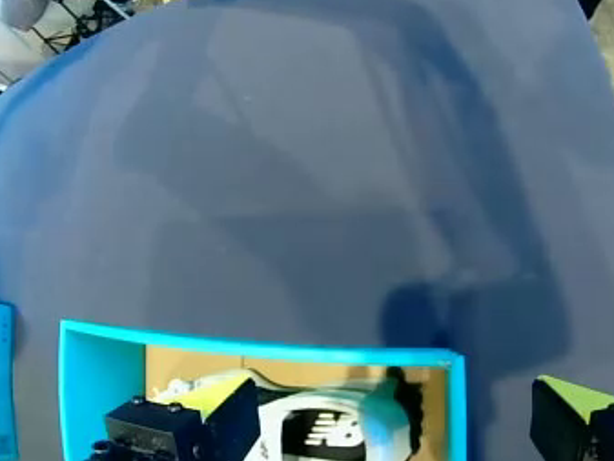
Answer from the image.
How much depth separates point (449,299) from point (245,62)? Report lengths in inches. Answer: By about 7 inches.
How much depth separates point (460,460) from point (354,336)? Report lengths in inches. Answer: By about 7 inches.
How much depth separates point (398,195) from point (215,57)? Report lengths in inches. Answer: By about 7 inches.
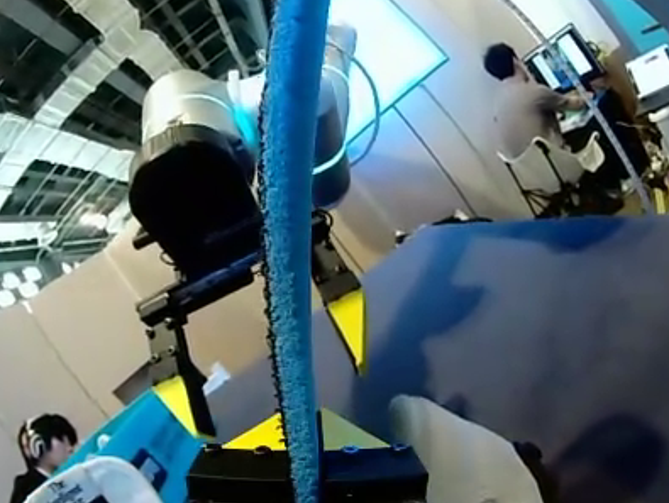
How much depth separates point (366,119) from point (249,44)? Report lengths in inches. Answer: By about 164 inches.
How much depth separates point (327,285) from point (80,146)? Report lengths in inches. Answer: By about 168 inches.
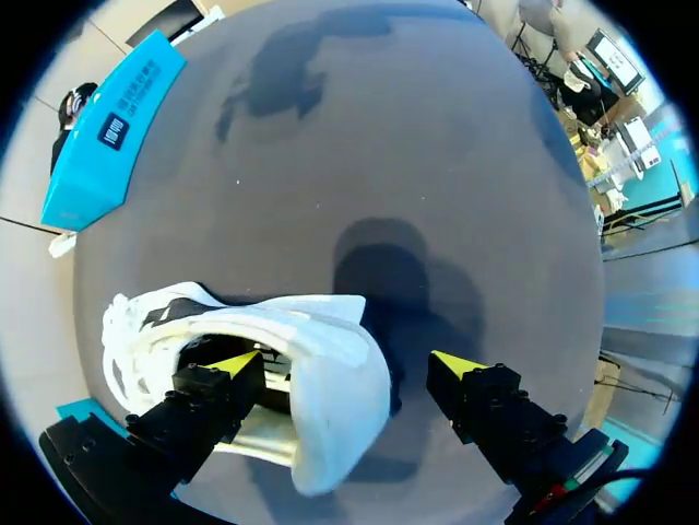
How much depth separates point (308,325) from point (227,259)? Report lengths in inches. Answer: By about 3 inches.
